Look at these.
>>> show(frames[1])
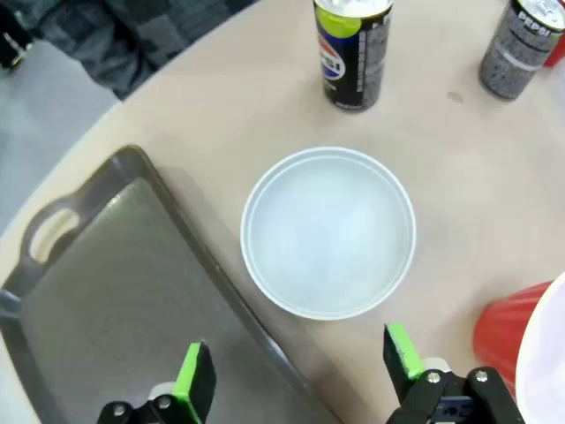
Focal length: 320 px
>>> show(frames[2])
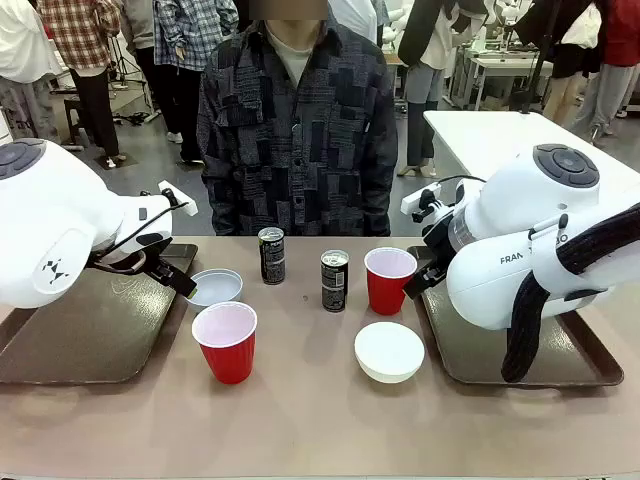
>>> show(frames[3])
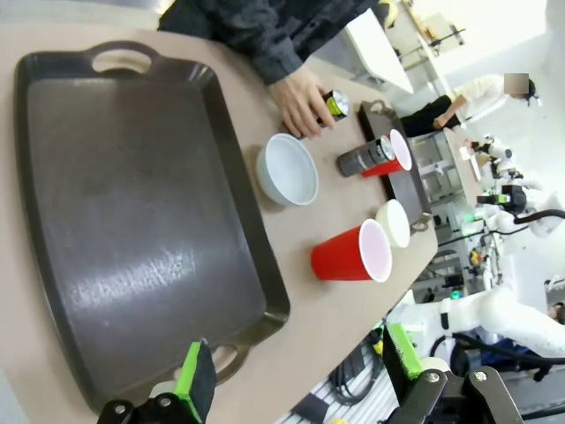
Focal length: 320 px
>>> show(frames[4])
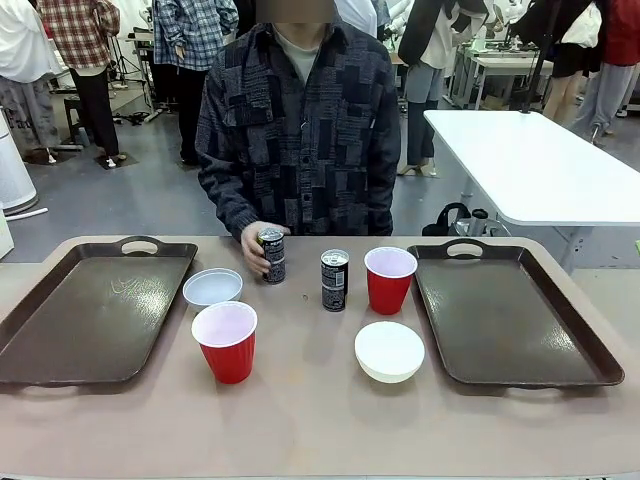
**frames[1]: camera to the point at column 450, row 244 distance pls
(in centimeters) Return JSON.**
{"estimate_cm": 23.8}

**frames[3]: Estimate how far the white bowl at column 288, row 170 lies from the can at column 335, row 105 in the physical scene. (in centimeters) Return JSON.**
{"estimate_cm": 14.3}

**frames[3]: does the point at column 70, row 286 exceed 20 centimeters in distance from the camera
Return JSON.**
{"estimate": true}

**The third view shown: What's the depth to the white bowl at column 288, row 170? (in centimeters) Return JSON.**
{"estimate_cm": 51.3}

